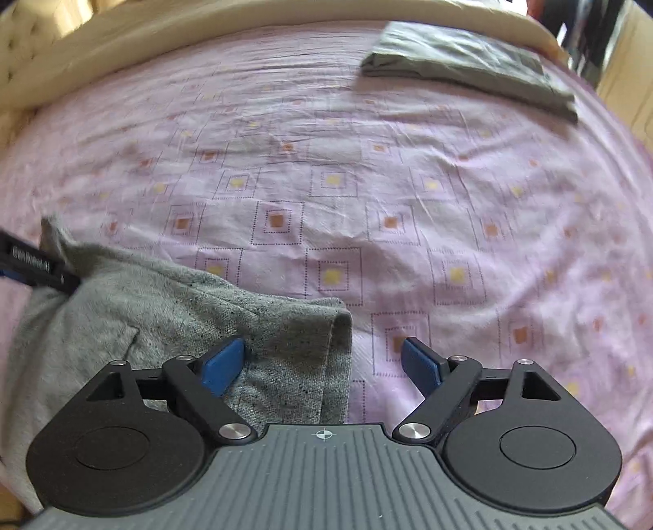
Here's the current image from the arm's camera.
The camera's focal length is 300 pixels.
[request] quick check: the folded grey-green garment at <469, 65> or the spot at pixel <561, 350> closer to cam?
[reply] the spot at pixel <561, 350>
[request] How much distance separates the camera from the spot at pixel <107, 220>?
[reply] approximately 0.234 metres
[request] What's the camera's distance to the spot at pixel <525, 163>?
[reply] approximately 0.235 metres
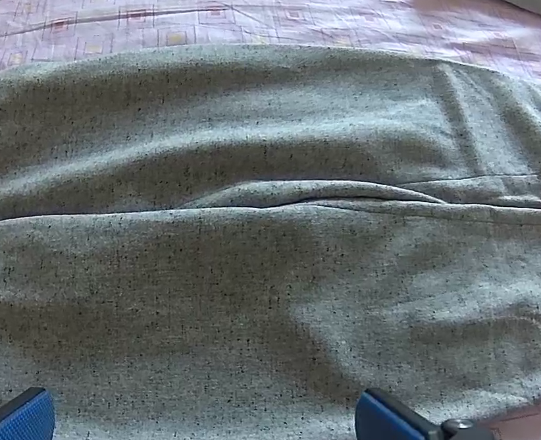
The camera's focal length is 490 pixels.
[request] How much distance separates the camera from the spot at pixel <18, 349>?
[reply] approximately 0.302 metres
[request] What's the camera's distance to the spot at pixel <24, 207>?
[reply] approximately 0.341 metres
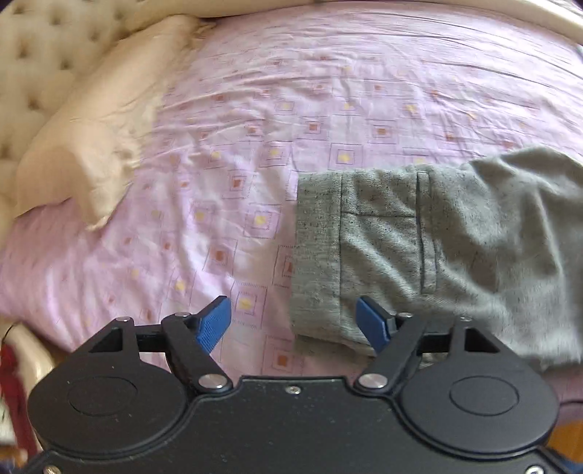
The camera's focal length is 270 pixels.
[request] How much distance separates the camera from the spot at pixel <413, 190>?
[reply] approximately 0.233 metres
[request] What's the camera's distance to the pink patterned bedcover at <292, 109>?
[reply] approximately 0.336 metres
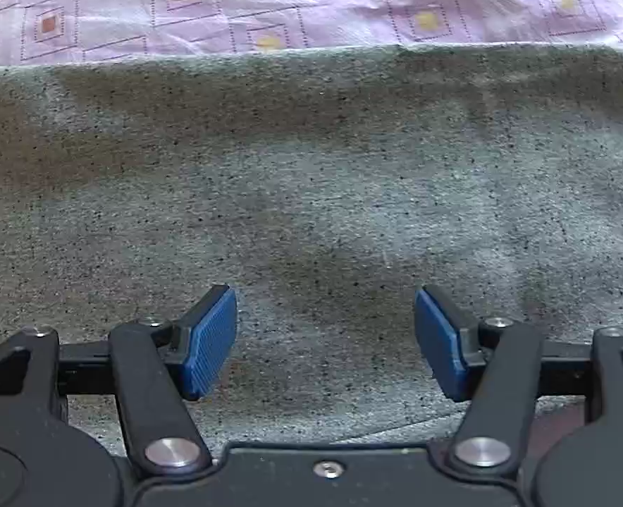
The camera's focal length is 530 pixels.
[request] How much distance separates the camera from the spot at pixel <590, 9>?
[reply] approximately 0.234 metres
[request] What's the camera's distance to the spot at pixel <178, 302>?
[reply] approximately 0.216 metres
